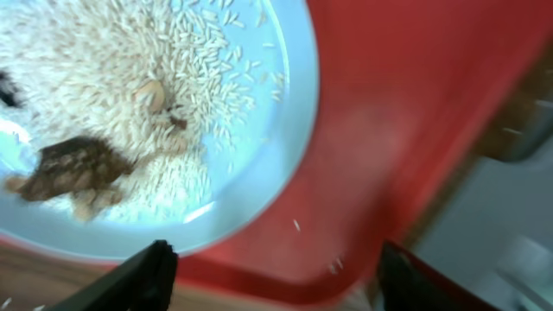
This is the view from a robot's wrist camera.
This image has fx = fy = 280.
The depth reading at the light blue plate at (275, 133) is 16 centimeters.
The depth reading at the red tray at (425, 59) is 18 centimeters.
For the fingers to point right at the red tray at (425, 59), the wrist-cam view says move up.
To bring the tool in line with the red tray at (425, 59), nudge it right.
